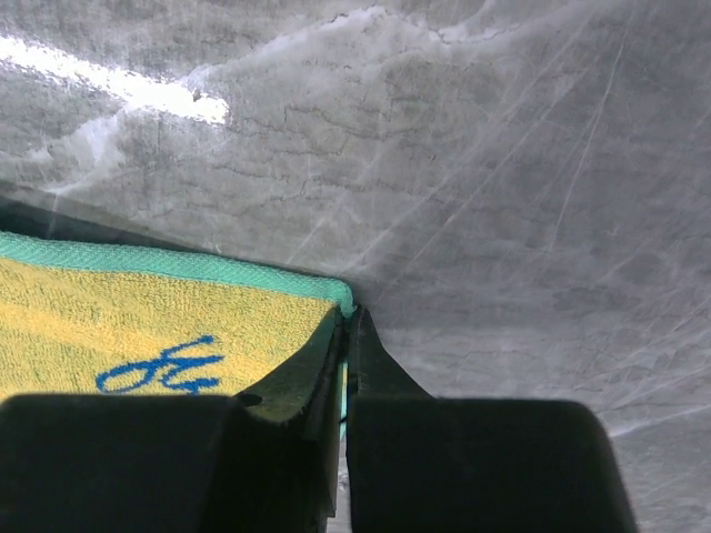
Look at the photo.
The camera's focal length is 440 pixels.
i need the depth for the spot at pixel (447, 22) 0.095m.
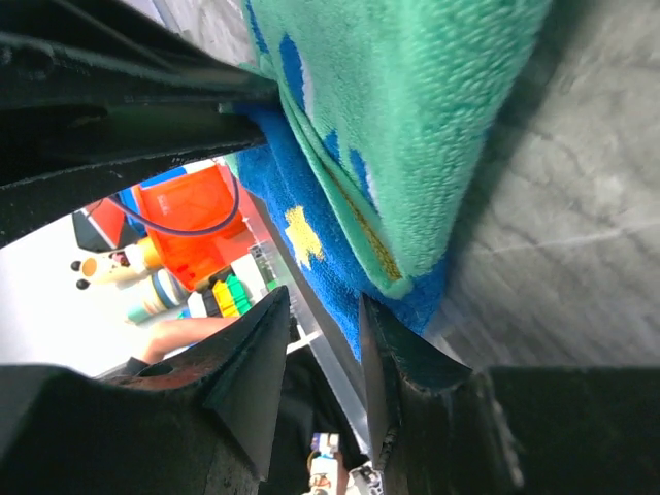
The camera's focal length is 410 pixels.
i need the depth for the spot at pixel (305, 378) 1.078m.
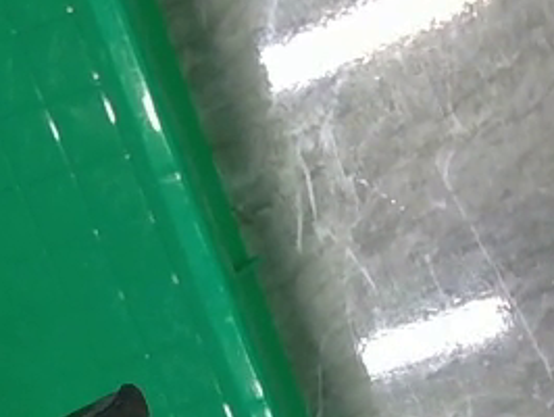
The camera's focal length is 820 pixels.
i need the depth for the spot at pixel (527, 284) 0.312m.
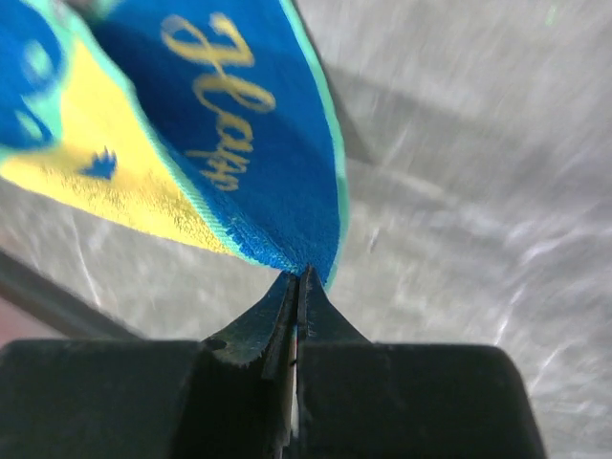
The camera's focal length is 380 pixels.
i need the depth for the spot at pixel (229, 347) 0.072m.
